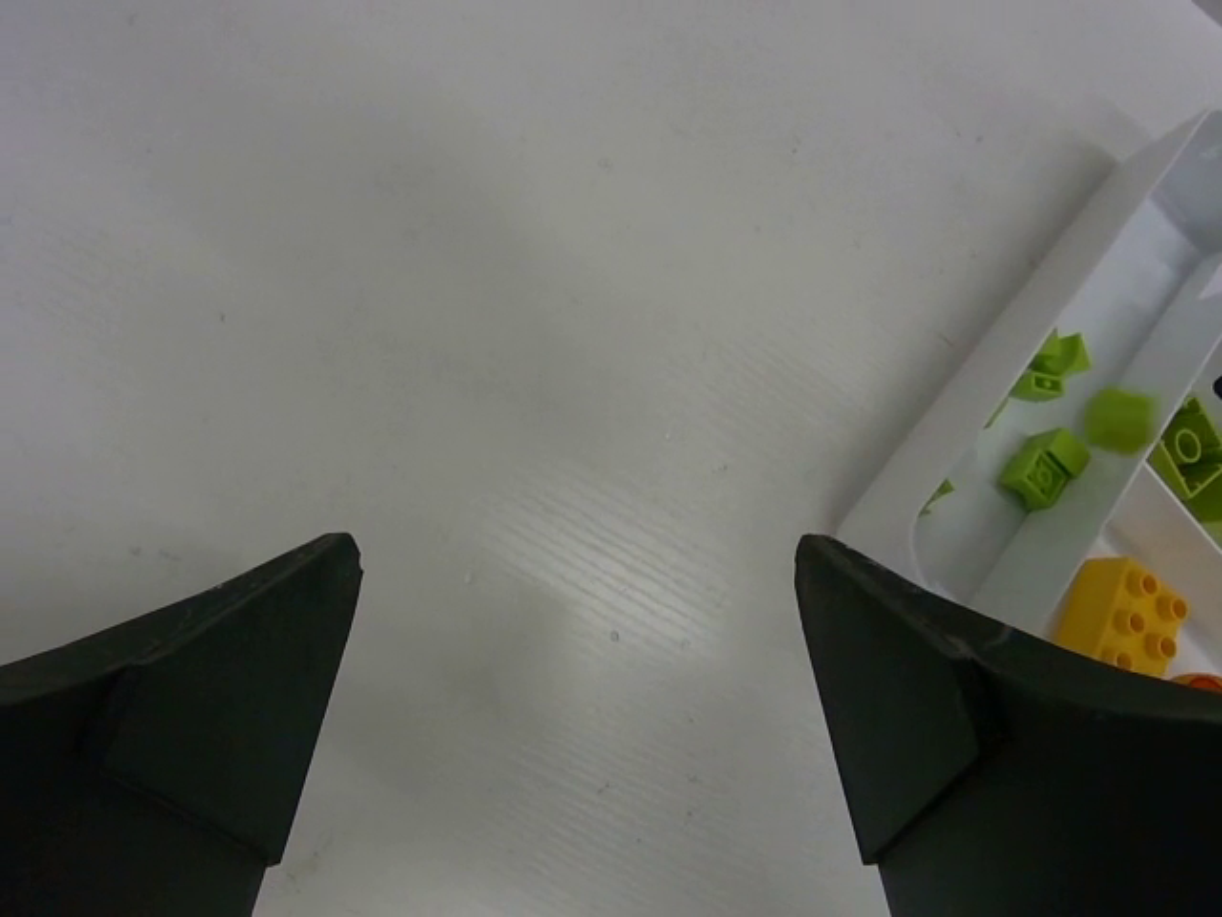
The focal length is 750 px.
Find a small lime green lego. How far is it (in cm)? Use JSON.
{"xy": [1117, 421], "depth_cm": 28.8}
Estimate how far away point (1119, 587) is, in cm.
26.8
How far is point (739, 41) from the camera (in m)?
0.294
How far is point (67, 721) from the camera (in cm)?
7.0
